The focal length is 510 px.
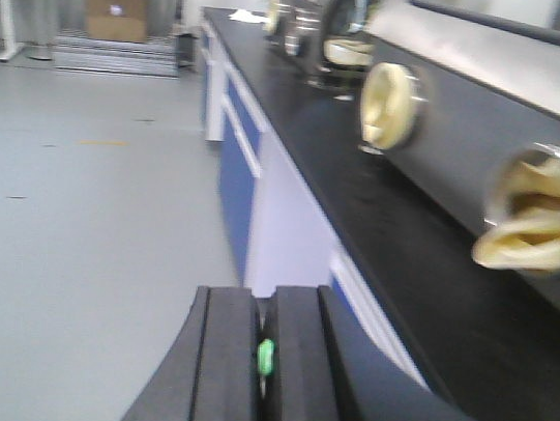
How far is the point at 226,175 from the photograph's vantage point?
2.100 meters

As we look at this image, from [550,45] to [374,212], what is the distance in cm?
34.6

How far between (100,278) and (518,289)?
145.3 centimetres

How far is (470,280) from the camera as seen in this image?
2.276 ft

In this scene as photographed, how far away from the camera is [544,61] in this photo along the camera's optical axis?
0.598m

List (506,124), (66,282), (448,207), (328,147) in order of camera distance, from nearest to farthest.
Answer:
(506,124) < (448,207) < (328,147) < (66,282)

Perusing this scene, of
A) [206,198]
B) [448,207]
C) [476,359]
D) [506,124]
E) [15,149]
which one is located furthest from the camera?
[15,149]

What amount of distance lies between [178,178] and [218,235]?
57.2 cm

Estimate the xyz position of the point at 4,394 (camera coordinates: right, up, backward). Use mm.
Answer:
(-702, -469, -1316)

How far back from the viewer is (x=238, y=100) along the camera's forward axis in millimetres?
1796

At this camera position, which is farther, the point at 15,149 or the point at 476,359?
the point at 15,149

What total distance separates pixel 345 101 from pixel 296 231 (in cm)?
42.9

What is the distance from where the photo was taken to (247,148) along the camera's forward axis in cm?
163.5

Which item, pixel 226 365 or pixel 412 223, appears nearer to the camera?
pixel 226 365

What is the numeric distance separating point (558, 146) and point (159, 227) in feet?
5.824

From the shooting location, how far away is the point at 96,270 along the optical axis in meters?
1.828

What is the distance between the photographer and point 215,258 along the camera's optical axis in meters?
2.002

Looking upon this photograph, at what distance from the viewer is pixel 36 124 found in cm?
297.0

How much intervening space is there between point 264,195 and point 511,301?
92.6 centimetres

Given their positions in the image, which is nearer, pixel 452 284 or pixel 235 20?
pixel 452 284

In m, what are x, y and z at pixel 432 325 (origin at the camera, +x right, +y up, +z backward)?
(0.173, -0.130, -0.601)

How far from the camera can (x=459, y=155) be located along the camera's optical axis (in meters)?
0.759

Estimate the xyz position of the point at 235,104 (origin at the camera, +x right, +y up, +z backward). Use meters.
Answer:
(-0.165, 0.393, -1.872)
